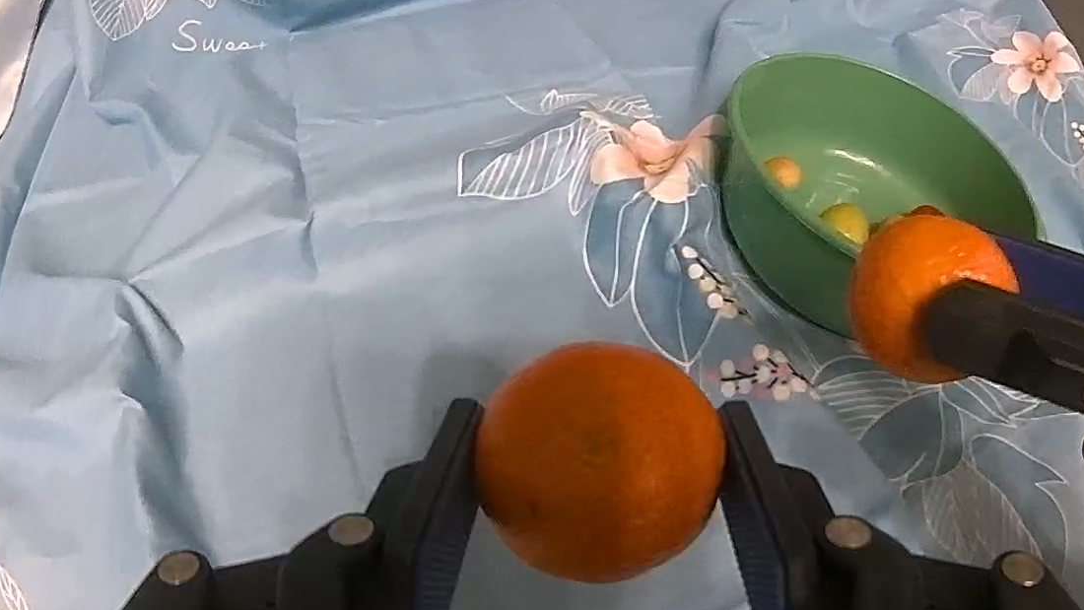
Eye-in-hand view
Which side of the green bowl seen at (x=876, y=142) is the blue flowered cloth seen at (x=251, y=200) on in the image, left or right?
Left
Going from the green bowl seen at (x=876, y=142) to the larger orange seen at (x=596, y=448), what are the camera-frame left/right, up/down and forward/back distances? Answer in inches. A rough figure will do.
Left: 8 inches; down: 5 inches; back: 12 inches
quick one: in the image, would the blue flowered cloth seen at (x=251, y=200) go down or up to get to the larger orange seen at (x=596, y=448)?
Down
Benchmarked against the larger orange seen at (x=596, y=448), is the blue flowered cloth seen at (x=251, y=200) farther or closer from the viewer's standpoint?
Farther
